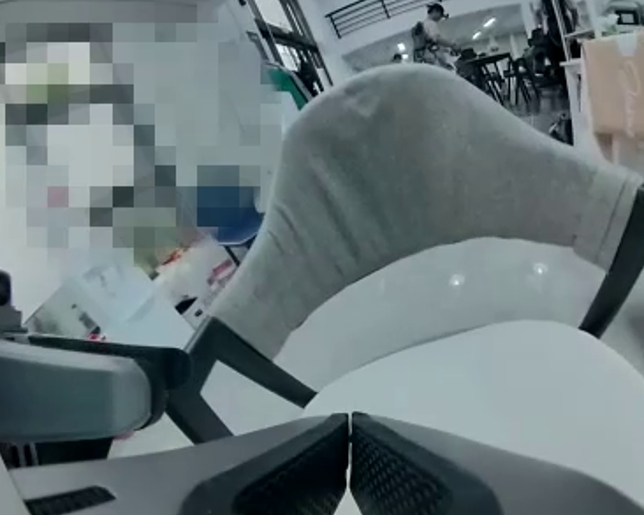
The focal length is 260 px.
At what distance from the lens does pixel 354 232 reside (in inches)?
15.33

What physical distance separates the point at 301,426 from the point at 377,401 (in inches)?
9.56

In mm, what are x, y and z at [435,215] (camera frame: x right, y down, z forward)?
(161, -62, 358)

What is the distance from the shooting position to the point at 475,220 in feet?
1.089

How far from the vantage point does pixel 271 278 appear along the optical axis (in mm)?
351

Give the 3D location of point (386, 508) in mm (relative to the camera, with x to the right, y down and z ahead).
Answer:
(20, 87, 67)

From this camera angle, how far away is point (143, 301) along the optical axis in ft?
4.015

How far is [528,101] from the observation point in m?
2.617

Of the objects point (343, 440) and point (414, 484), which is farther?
point (343, 440)

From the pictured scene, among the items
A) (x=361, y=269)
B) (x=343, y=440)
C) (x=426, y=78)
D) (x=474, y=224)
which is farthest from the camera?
(x=361, y=269)

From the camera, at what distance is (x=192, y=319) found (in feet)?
4.861

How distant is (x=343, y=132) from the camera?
35.4cm

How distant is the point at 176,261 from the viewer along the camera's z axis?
1617 mm

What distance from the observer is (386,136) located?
0.342m

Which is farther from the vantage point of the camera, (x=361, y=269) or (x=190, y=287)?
(x=190, y=287)

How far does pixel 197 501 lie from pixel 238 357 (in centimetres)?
27.7

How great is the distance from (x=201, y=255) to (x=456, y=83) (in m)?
1.774

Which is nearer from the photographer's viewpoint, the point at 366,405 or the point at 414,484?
the point at 414,484

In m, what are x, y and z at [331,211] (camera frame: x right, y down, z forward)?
(0.013, -0.066, 0.380)

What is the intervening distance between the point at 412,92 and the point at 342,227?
209mm

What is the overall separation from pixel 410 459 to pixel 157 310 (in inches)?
59.86

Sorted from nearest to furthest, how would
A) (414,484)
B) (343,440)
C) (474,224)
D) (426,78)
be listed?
(414,484) → (343,440) → (426,78) → (474,224)

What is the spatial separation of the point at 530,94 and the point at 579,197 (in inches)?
163.14
